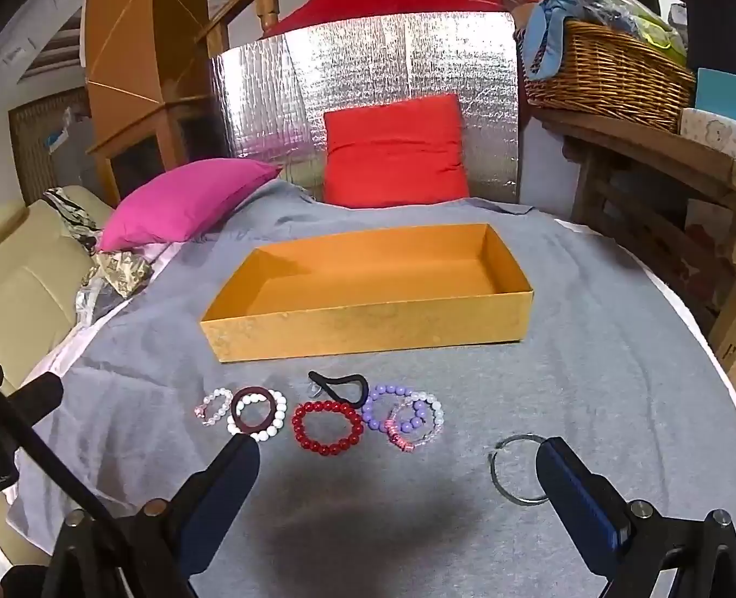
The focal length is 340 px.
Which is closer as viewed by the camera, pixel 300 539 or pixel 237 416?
pixel 300 539

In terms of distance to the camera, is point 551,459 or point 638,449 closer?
point 551,459

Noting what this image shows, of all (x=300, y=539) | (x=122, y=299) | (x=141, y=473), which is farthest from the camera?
(x=122, y=299)

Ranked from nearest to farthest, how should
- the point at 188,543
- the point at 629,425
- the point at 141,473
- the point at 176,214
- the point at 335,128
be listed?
1. the point at 188,543
2. the point at 629,425
3. the point at 141,473
4. the point at 176,214
5. the point at 335,128

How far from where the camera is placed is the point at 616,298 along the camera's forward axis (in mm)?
374

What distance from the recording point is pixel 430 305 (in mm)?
315

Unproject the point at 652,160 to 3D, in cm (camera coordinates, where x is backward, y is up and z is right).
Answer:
(-36.5, 25.0, 45.2)

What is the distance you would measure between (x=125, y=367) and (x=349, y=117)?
89.2 centimetres

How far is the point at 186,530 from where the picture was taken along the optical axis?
0.180ft

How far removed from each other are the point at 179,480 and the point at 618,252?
73.6cm

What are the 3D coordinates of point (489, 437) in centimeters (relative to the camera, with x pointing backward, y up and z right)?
(-24.6, -11.3, 10.0)

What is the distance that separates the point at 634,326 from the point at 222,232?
0.787m

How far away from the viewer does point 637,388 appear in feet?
0.822

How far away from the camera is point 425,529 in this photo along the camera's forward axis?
189 mm

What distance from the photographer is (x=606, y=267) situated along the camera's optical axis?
0.443 metres

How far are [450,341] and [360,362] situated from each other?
0.097 m

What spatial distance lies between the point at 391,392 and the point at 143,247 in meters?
0.776

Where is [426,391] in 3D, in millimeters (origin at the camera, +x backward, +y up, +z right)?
(-298, -85, 54)

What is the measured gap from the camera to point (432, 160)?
85.1cm

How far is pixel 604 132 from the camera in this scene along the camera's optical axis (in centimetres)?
47.9

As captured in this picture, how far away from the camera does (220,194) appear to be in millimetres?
659

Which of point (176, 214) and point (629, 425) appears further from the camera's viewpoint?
point (176, 214)

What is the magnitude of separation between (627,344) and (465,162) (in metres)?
0.849
